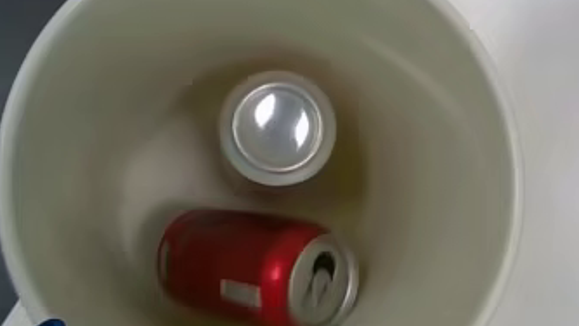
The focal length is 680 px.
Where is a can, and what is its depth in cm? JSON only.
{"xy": [288, 276], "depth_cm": 33.0}
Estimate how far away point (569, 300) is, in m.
0.54
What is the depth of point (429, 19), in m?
0.30
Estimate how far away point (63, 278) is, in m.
0.27
